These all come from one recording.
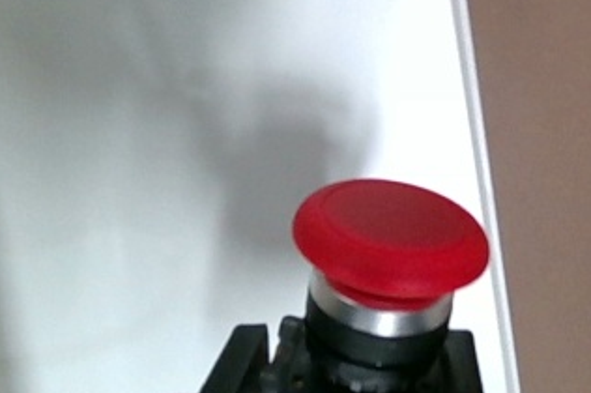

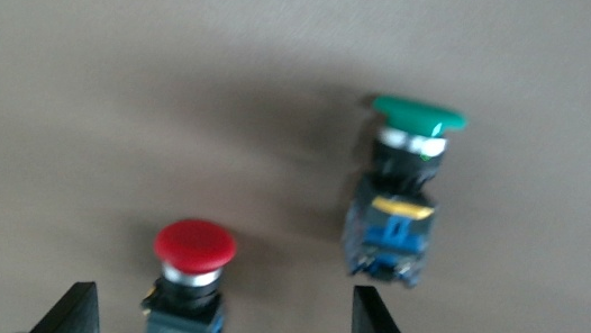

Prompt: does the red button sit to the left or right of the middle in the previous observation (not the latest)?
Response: Right

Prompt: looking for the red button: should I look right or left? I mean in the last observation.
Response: Left

